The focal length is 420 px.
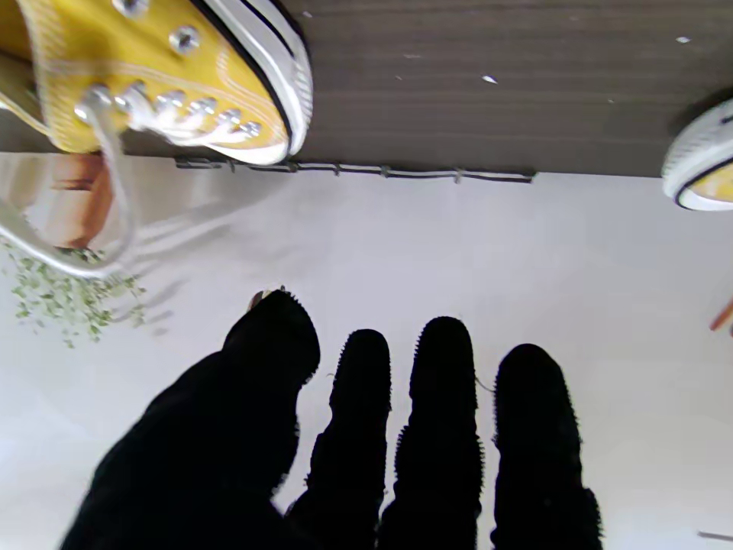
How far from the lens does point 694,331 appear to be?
1.329 ft

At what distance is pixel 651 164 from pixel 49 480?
669 millimetres

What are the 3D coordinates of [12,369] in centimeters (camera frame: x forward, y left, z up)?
(43.6, 41.1, -10.9)

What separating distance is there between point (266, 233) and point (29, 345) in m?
0.31

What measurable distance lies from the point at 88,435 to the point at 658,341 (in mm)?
587

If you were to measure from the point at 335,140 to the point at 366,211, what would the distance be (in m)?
0.09

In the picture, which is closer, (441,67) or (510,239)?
(441,67)

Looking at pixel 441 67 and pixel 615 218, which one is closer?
pixel 441 67

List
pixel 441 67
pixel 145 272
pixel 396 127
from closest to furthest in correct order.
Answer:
pixel 441 67, pixel 396 127, pixel 145 272

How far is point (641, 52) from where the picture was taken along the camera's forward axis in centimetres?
19.3

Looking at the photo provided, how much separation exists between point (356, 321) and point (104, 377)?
0.29 meters

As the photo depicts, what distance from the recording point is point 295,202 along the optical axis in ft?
1.45

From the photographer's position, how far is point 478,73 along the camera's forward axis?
0.22m

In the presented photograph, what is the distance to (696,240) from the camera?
41.1cm

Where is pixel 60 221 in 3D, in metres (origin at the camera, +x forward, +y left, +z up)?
(0.473, 0.372, 0.065)

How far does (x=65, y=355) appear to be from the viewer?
43.3cm

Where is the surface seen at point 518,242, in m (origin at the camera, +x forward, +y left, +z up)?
(0.423, -0.146, 0.030)

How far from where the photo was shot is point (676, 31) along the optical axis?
176 millimetres

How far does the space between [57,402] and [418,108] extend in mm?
480

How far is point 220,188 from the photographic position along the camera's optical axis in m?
0.45

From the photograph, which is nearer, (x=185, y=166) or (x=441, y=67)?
(x=441, y=67)

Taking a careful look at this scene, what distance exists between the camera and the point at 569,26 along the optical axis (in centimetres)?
17.5

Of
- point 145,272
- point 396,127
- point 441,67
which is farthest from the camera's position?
point 145,272
